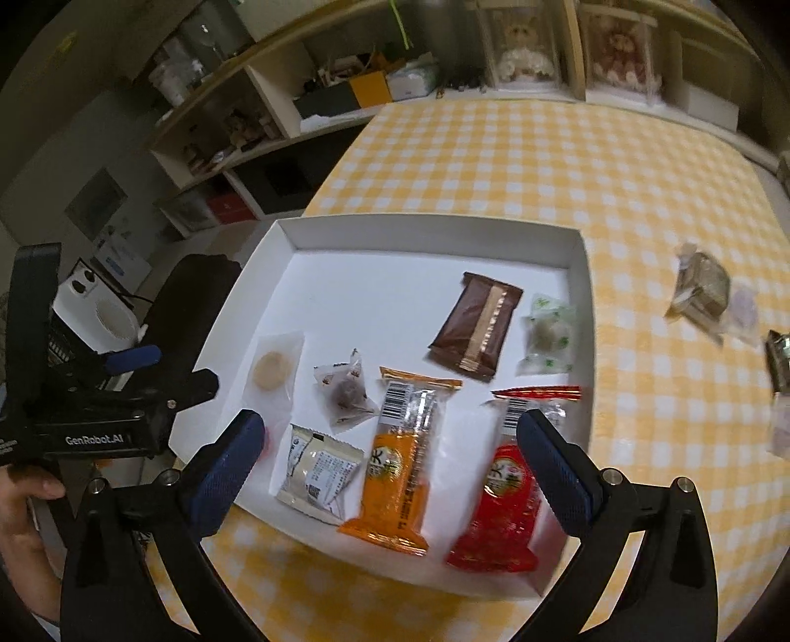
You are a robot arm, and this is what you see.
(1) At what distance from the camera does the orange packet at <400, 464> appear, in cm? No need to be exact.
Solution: Around 18 cm
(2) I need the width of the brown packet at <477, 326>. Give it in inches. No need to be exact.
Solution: Around 2 in
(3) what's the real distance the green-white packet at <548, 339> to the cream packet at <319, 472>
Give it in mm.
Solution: Around 194 mm
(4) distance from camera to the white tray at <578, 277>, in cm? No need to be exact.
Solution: Around 21 cm
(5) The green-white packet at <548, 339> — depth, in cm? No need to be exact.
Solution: Around 20 cm
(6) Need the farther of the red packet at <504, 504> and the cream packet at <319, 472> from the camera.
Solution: The cream packet
